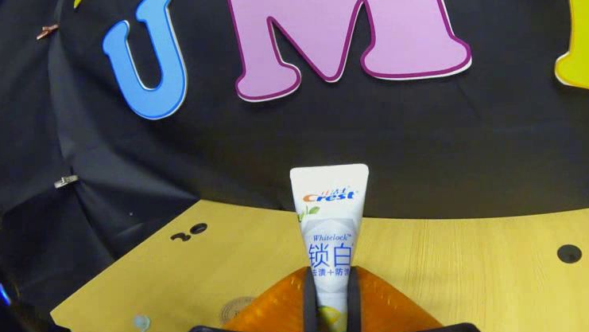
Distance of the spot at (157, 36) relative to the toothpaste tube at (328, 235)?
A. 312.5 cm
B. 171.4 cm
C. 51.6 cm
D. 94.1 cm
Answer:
C
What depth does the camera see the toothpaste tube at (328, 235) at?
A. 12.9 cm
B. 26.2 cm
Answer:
A
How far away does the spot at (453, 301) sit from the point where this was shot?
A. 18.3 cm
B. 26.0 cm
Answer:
B
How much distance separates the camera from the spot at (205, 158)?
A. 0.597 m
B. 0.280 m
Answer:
A
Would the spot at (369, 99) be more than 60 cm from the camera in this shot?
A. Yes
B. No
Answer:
B
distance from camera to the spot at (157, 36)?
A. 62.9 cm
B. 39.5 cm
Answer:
B
